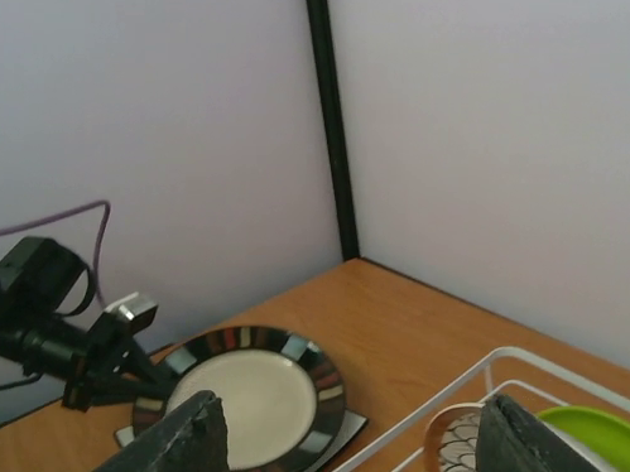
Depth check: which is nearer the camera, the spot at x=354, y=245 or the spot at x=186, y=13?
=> The spot at x=186, y=13
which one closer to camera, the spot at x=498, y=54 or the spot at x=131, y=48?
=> The spot at x=498, y=54
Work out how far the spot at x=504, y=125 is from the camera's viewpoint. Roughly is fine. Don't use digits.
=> Twenty-five inches
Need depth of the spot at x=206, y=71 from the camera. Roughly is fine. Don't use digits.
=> Thirty-one inches
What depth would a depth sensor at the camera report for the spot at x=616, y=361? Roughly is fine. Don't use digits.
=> Twenty-four inches
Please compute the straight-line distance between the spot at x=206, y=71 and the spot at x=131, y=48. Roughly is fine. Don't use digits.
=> Four inches
